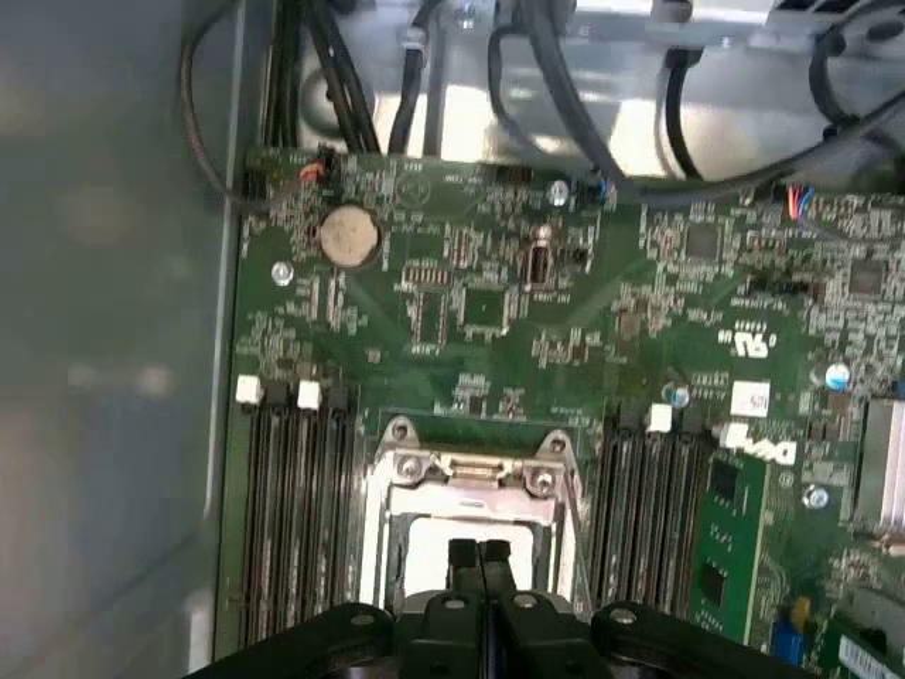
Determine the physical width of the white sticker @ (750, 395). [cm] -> approximately 1.3 cm
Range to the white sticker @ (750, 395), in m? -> approximately 0.196 m
